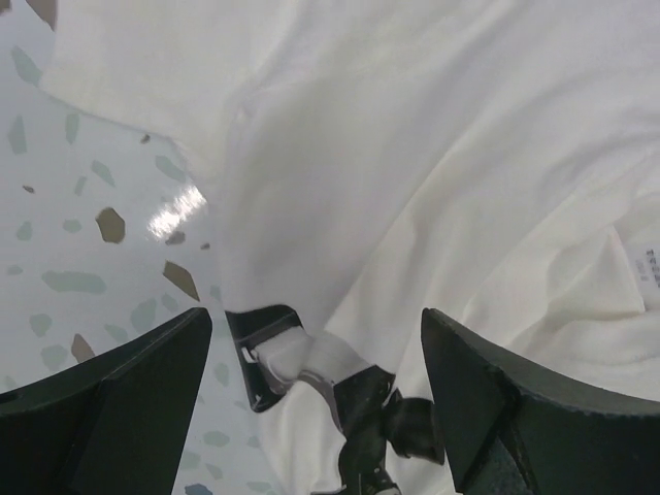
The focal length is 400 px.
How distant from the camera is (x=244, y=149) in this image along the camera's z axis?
201 millimetres

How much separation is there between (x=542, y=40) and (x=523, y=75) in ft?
0.059

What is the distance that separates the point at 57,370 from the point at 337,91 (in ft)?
0.723

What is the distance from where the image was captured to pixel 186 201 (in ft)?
0.676

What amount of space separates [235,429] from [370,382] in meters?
0.092

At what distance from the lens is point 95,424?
0.249ft

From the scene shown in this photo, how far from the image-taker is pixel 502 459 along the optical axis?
3.09 inches

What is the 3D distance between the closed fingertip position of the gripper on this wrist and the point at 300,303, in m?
0.079

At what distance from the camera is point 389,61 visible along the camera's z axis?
194 mm

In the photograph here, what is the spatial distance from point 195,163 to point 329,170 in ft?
0.221

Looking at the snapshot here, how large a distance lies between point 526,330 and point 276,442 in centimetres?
17.0

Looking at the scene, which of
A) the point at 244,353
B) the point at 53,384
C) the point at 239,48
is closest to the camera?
the point at 53,384

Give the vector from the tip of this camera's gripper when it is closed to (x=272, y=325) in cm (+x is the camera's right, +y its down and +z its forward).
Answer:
(-2.5, 1.4, 5.8)

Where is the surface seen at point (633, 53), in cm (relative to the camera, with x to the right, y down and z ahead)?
(14.9, -9.9, 20.0)

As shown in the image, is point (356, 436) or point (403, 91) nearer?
point (403, 91)

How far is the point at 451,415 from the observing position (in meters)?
0.112

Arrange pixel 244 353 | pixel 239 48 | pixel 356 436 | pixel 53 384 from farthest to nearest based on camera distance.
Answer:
pixel 356 436
pixel 244 353
pixel 239 48
pixel 53 384

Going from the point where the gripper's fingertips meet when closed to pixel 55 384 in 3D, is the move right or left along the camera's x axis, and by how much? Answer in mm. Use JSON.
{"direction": "left", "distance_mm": 48}

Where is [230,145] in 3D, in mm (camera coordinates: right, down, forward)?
(-53, -52, 200)

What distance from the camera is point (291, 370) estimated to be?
228 mm

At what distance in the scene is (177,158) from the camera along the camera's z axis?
0.655 ft

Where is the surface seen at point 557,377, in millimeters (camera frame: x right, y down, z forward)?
(47, 27, 85)

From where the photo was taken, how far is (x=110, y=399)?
81mm

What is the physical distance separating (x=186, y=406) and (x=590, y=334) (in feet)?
0.776

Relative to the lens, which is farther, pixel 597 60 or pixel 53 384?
pixel 597 60

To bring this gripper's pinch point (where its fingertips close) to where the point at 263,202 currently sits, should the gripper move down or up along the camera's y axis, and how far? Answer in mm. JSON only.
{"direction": "up", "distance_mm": 49}
